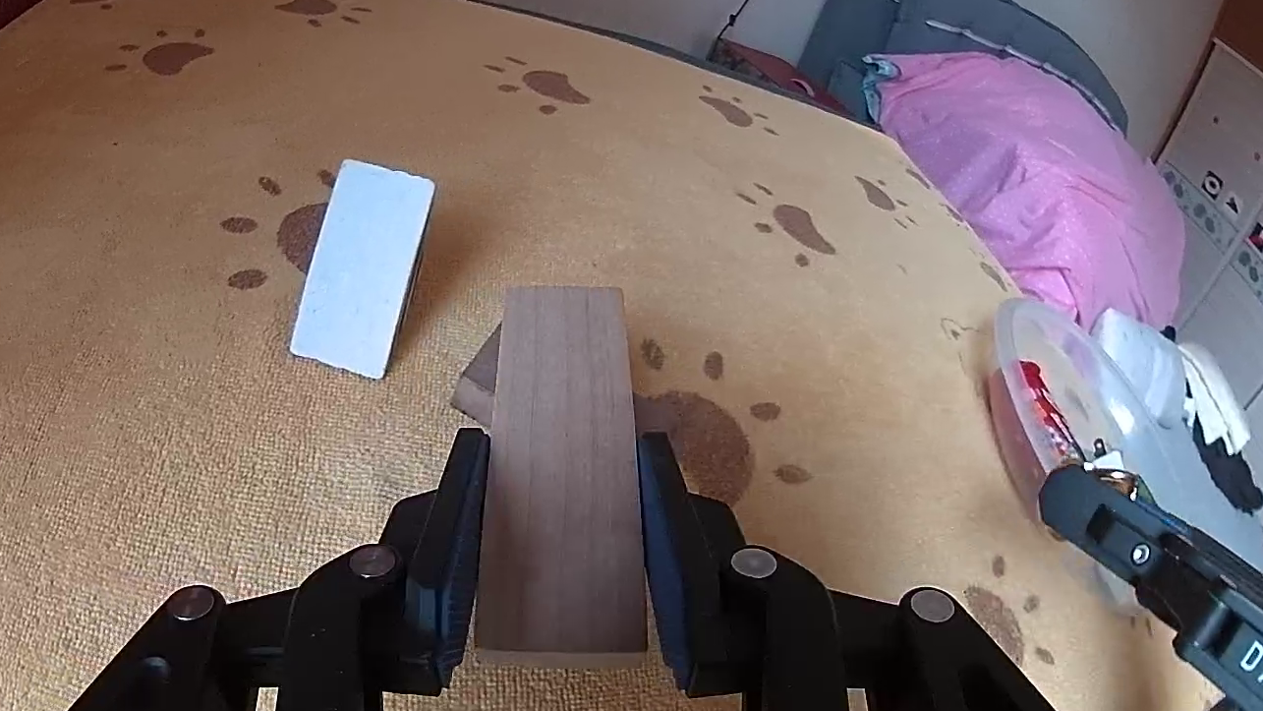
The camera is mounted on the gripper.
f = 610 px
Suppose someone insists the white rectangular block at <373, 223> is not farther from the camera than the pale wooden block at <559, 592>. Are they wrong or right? wrong
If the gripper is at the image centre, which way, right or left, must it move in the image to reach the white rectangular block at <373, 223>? left
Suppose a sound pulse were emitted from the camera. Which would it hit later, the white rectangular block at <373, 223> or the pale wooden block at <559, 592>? the white rectangular block
